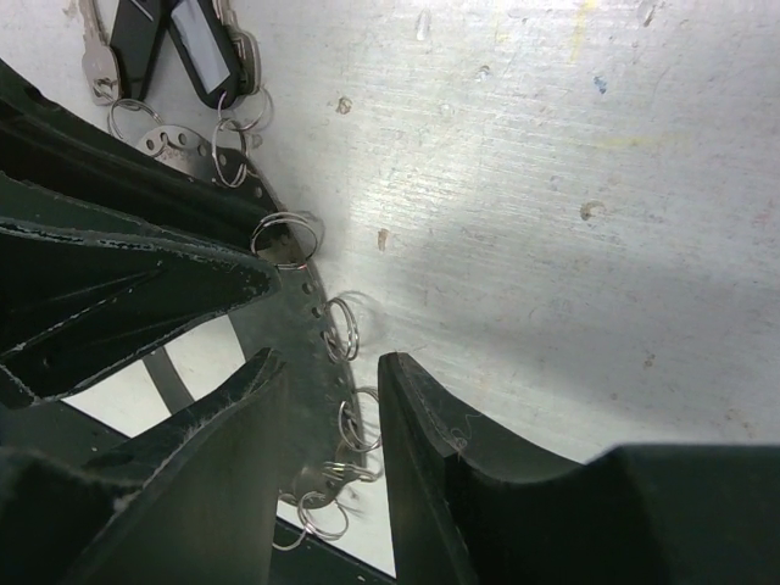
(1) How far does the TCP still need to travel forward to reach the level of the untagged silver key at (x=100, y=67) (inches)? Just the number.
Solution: 4.6
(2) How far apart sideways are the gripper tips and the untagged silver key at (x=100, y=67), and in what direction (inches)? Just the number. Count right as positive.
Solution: -3.6
